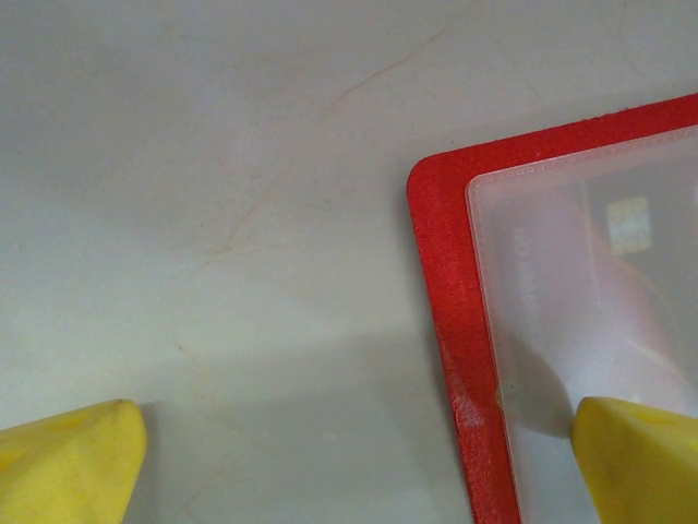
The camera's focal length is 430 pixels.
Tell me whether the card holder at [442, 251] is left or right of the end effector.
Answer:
right
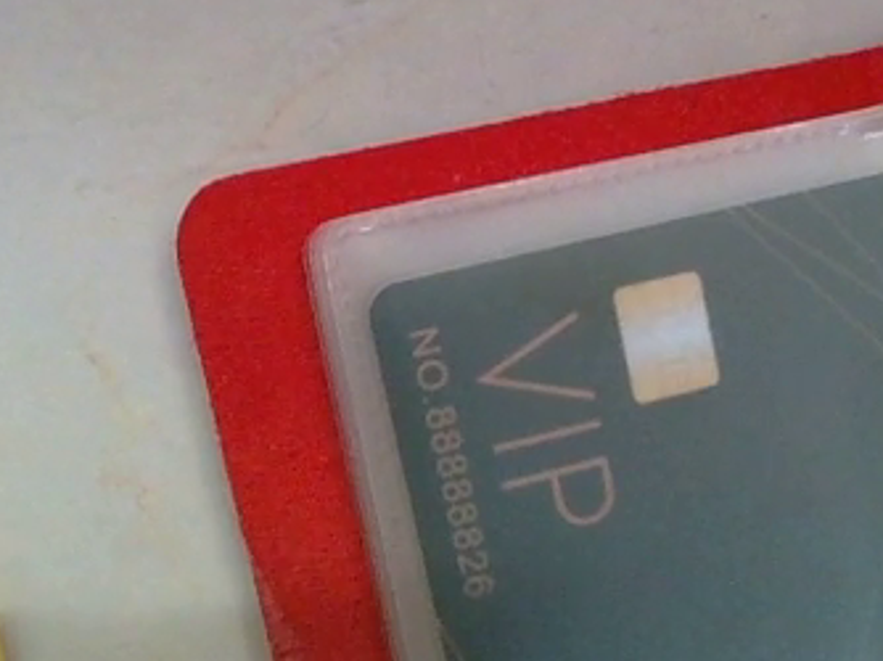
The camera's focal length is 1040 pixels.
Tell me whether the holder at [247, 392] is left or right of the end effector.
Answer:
left
